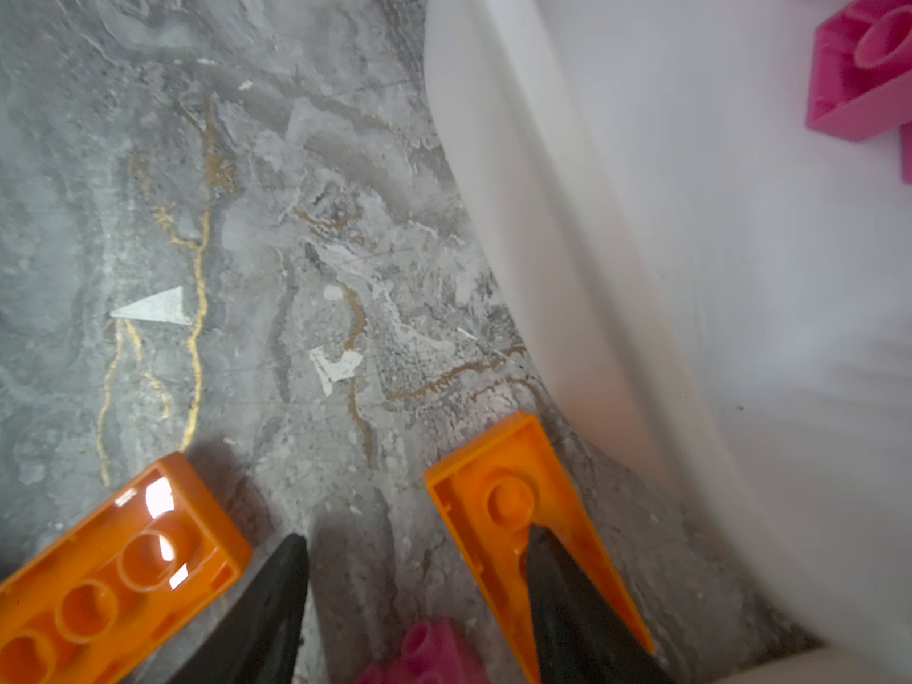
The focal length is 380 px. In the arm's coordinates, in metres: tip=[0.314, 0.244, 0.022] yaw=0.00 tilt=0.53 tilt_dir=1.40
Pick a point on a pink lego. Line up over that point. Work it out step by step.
Pink lego: pixel (438, 659)
Spot straight below the gripper: (402, 532)
Error right in the picture ≈ 0.008 m
Error up in the picture ≈ -0.025 m
Picture right, in the arm's axes = (cos(yaw), sin(yaw)) = (cos(0.00), sin(0.00)) = (1.000, 0.000)
Picture up, in the arm's axes = (-sin(yaw), cos(yaw)) = (0.000, 1.000)
Move = error right × picture right + error up × picture up = 0.008 × (1.000, 0.000) + (-0.025) × (0.000, 1.000) = (0.008, -0.025) m
Target = tip + move = (0.314, 0.244) + (0.008, -0.025) = (0.322, 0.219) m
Distance to move = √(0.008² + (-0.025)²) = 0.026 m
Lined up already (within 0.02 m)? 0.026 ≥ 0.02, so no
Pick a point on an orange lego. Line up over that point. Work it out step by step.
Orange lego: pixel (112, 590)
Spot straight below the gripper: (402, 532)
Error right in the picture ≈ -0.068 m
Error up in the picture ≈ -0.005 m
Picture right, in the arm's axes = (cos(yaw), sin(yaw)) = (cos(0.00), sin(0.00)) = (1.000, 0.000)
Picture up, in the arm's axes = (-sin(yaw), cos(yaw)) = (0.000, 1.000)
Move = error right × picture right + error up × picture up = -0.068 × (1.000, 0.000) + (-0.005) × (0.000, 1.000) = (-0.068, -0.005) m
Target = tip + move = (0.314, 0.244) + (-0.068, -0.005) = (0.246, 0.239) m
Distance to move = √((-0.068)² + (-0.005)²) = 0.068 m
Lined up already (within 0.02 m)? 0.068 ≥ 0.02, so no
